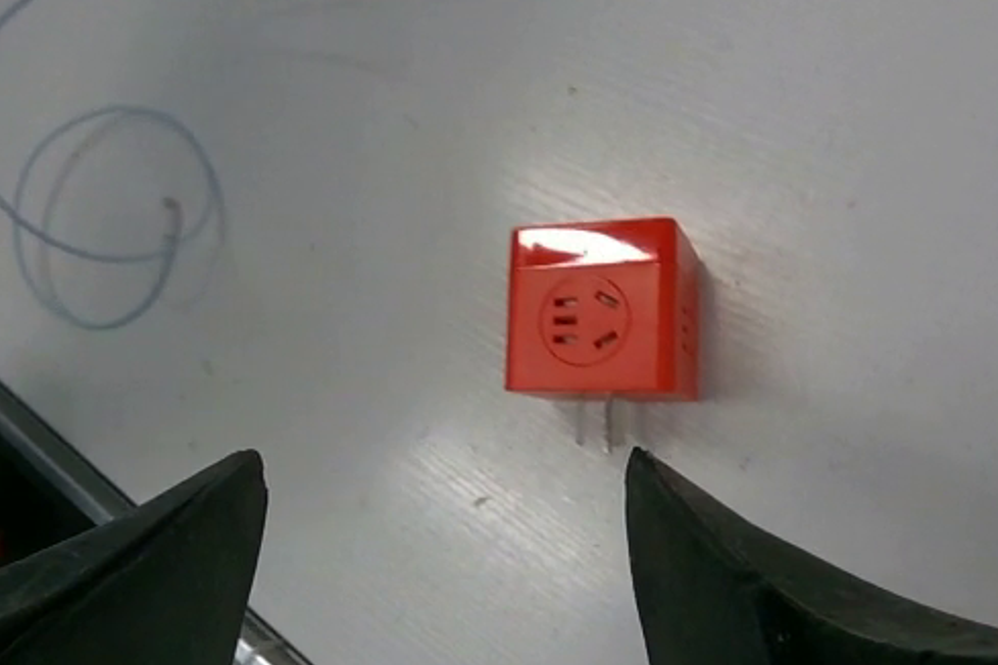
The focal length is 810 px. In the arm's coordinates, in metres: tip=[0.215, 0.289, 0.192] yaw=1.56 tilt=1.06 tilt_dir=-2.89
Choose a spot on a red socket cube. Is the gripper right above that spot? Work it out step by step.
Red socket cube: pixel (601, 304)
Where the gripper would land: (657, 472)
Gap right in the image ~ -0.005 m
Gap up in the image ~ 0.056 m
Image right, in the arm's axes = (cos(yaw), sin(yaw)) = (cos(1.56), sin(1.56)) = (0.011, 1.000)
Image up, in the arm's axes = (-sin(yaw), cos(yaw)) = (-1.000, 0.011)
Move = gap right * image right + gap up * image up = -0.005 * (0.011, 1.000) + 0.056 * (-1.000, 0.011) = (-0.056, -0.004) m
Goal = tip + move = (0.215, 0.289) + (-0.056, -0.004) = (0.159, 0.285) m
Distance to move = sqrt((-0.056)**2 + (-0.004)**2) = 0.056 m
Lined up (within 0.02 m)? 0.056 >= 0.02, so no
